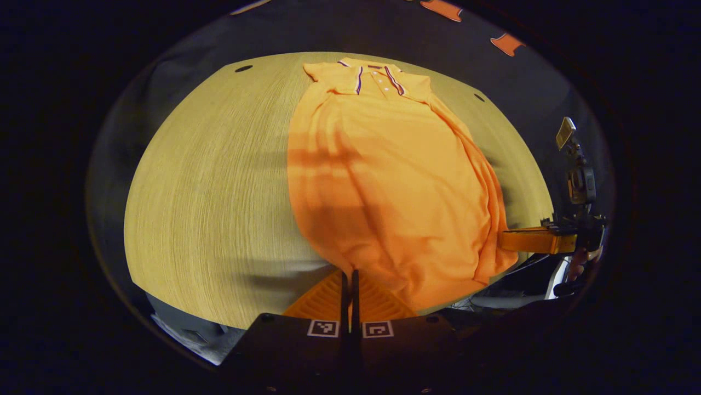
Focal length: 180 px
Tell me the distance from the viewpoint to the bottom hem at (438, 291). 15.6 cm.
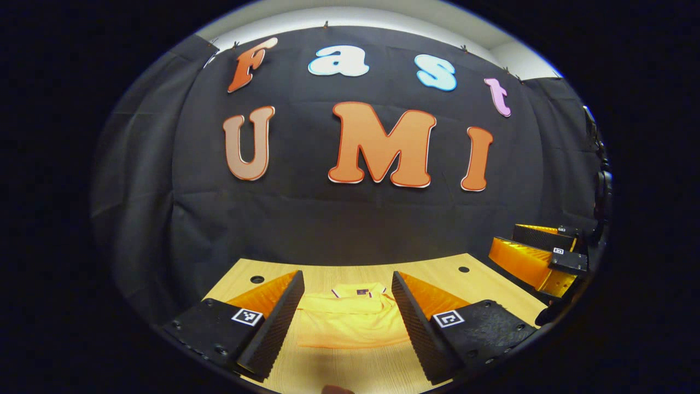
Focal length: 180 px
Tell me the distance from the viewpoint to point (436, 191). 67.5 cm.
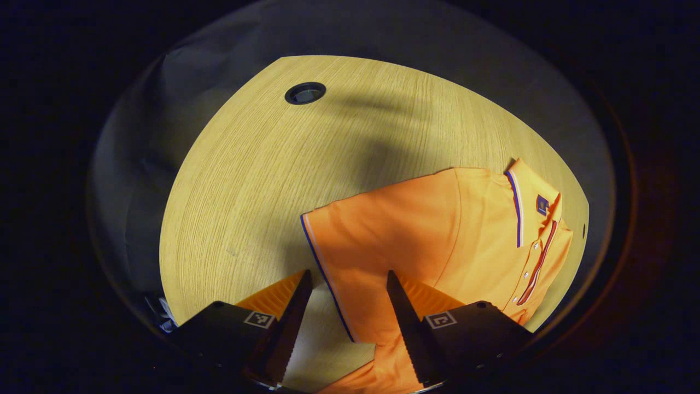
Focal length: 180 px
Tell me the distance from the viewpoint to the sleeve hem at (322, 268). 14.3 cm.
